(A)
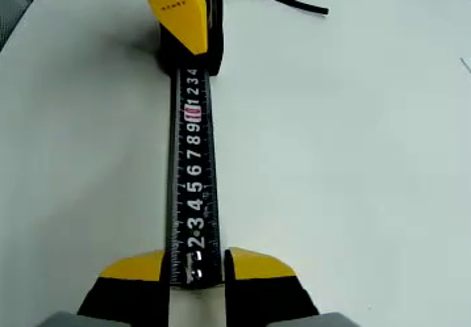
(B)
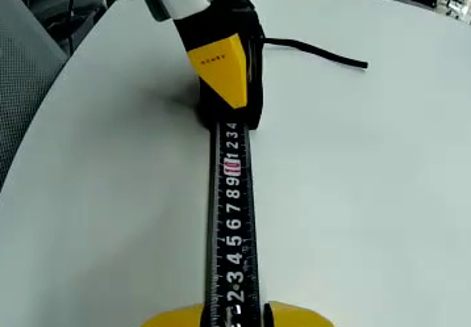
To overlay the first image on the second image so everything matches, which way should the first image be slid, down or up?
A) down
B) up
A)
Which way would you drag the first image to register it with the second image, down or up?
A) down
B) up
A)
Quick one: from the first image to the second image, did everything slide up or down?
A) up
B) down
B)
